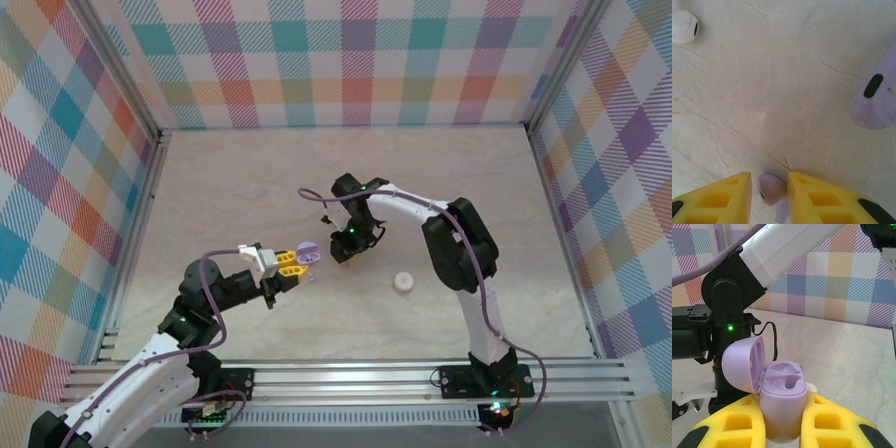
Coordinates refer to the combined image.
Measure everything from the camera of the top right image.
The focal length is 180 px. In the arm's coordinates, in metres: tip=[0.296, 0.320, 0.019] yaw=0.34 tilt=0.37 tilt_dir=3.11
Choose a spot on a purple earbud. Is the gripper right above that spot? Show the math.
Purple earbud: at (770, 186)
Spot straight below the gripper: (769, 179)
Offset right in the image ≈ 0.001 m
Offset up in the image ≈ -0.003 m
Image right, in the arm's axes = (cos(yaw), sin(yaw)) = (cos(0.34), sin(0.34)) = (0.943, 0.333)
Image up, in the arm's axes = (-sin(yaw), cos(yaw)) = (-0.333, 0.943)
Move = offset right · image right + offset up · image up = 0.001 · (0.943, 0.333) + (-0.003) · (-0.333, 0.943) = (0.002, -0.002) m
Goal = tip + move = (0.296, 0.320) + (0.002, -0.002) = (0.298, 0.318) m
Length of the move = √(0.002² + (-0.002)²) = 0.003 m
Lined up (within 0.02 m)? 0.003 < 0.02, so yes
